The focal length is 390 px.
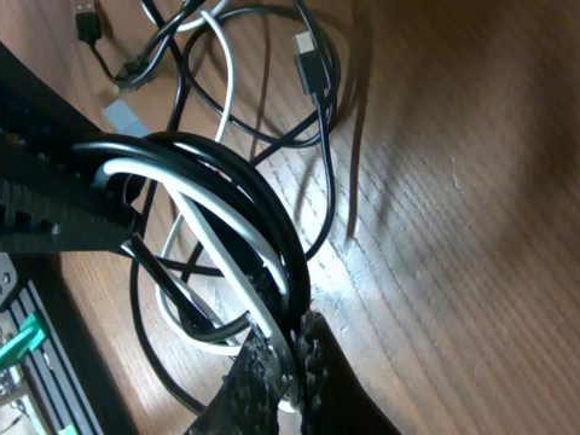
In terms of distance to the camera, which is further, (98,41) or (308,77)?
(98,41)

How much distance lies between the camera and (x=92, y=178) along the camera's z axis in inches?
3.46

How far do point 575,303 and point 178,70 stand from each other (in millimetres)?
218

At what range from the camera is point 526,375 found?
6.12 inches

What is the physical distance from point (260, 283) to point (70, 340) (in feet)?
0.895

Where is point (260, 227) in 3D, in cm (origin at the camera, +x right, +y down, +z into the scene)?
(-0.6, 0.2, 8.5)

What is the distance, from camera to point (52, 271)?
312 millimetres

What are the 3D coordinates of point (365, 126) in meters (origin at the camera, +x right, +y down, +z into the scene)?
(0.033, -0.040, 0.175)

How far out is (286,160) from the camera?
0.196 meters

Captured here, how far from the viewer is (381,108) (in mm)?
170

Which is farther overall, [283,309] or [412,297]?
[412,297]

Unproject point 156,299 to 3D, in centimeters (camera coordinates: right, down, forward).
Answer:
(-8.8, 5.4, 25.5)

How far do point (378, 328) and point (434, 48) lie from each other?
122mm

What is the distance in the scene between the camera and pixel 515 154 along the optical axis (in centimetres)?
14.8

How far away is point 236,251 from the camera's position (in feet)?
0.291

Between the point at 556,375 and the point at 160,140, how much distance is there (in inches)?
6.46

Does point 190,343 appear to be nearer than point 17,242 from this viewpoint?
No

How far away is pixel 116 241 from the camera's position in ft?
0.300

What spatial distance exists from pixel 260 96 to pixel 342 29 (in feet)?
0.166

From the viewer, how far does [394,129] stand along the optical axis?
6.64 inches

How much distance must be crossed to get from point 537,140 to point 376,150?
60 mm

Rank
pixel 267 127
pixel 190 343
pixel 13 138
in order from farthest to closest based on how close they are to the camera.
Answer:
1. pixel 190 343
2. pixel 267 127
3. pixel 13 138

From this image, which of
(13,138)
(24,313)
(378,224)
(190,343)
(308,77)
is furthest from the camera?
(24,313)
